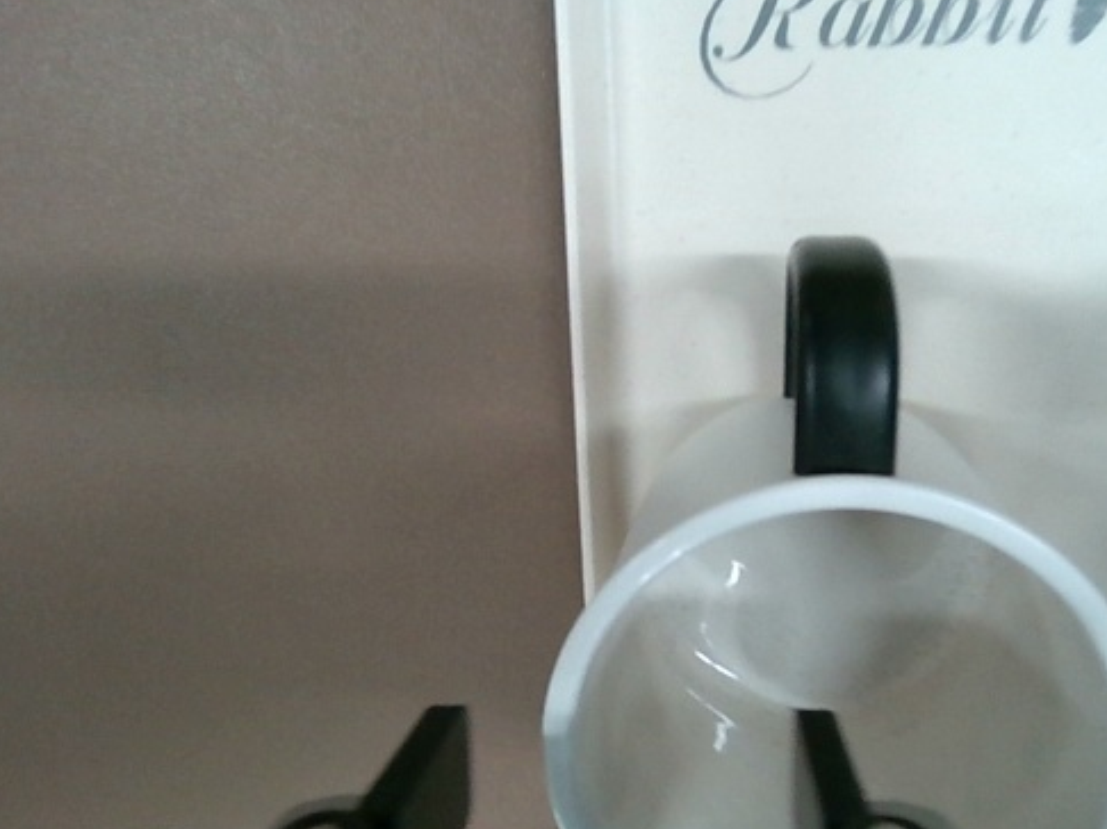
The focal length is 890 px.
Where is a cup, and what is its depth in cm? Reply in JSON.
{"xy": [821, 556], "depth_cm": 21.7}
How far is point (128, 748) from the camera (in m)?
0.257
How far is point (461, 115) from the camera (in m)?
0.201
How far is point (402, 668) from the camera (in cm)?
24.2
